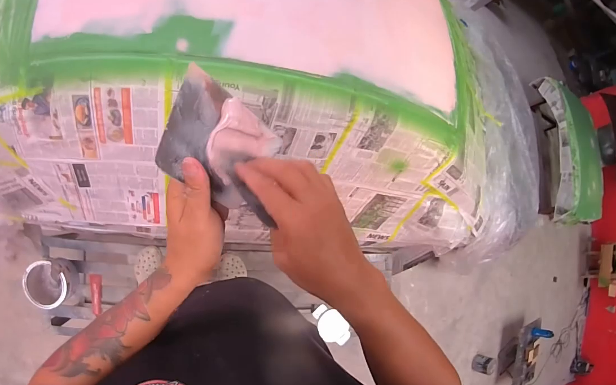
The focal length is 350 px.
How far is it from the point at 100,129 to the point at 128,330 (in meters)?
0.667

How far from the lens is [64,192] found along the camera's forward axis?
91.1 cm

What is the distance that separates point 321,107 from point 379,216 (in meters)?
0.610

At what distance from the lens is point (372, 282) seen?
0.999 feet

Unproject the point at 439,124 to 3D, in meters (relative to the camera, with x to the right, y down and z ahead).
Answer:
(0.432, -0.217, 1.057)

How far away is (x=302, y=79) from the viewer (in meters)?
0.833

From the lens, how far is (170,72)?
0.725m

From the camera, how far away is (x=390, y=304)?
319mm

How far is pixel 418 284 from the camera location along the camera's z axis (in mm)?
2565

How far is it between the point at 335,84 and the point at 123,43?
0.541 meters

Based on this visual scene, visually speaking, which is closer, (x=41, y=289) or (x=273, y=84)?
(x=273, y=84)

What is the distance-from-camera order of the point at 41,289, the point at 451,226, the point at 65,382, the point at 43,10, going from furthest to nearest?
the point at 451,226 → the point at 41,289 → the point at 43,10 → the point at 65,382

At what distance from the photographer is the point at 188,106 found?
0.919 ft

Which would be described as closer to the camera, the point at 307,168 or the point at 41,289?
the point at 307,168

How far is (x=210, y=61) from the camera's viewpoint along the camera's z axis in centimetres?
75.2

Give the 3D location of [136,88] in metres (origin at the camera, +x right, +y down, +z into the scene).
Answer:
(-0.388, -0.247, 0.710)

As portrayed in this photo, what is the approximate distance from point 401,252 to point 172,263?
161.8cm

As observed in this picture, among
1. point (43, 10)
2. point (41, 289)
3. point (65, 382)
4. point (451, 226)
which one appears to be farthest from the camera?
point (451, 226)

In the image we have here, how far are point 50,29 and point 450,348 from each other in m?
3.038

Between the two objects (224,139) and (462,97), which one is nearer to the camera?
(224,139)

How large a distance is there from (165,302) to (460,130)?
1159 millimetres

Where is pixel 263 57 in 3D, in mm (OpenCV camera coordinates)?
(-101, -333, 811)

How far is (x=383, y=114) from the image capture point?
944mm
